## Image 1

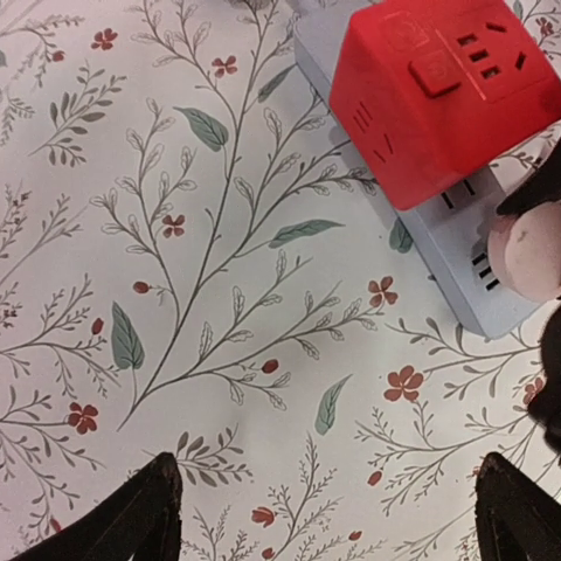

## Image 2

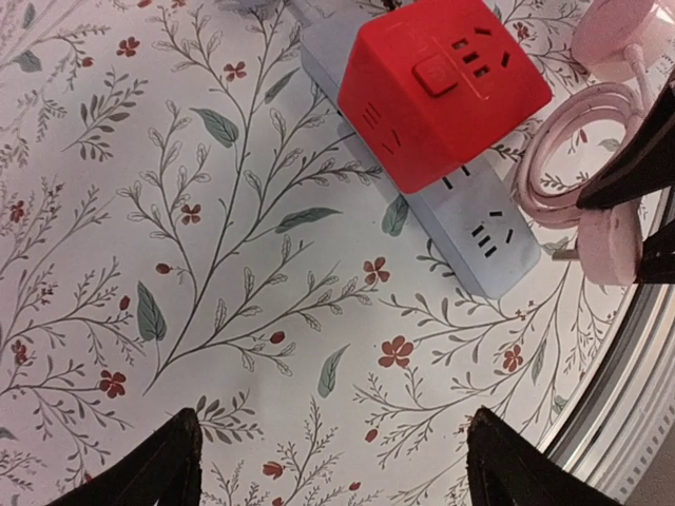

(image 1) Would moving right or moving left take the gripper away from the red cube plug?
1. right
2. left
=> 2
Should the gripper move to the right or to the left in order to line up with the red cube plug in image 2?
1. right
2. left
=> 1
